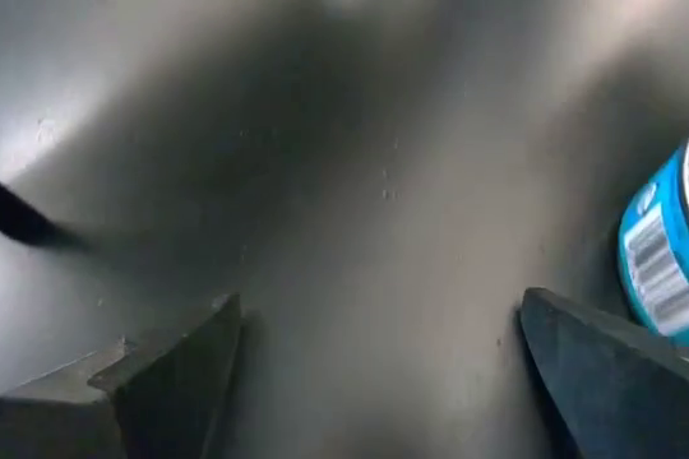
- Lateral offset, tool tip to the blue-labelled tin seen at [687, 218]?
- right by 2.6 inches
